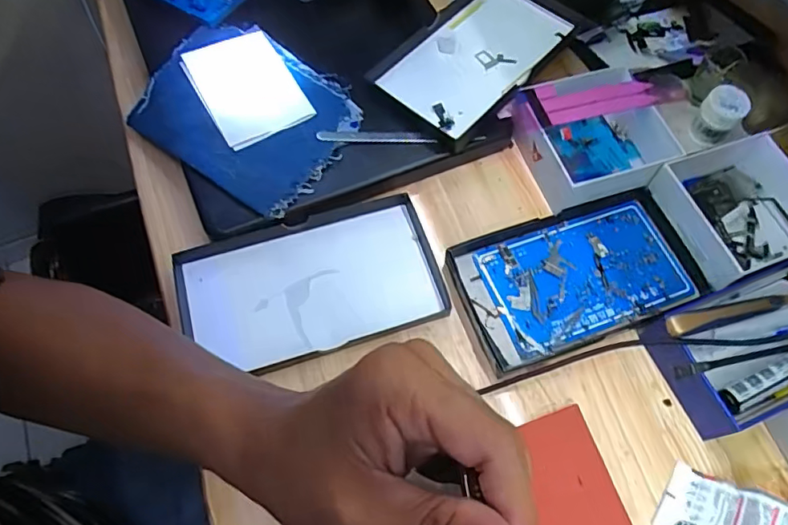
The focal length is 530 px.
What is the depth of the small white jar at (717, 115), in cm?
45.2
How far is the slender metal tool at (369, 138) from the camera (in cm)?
41.5
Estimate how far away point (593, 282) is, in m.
0.384
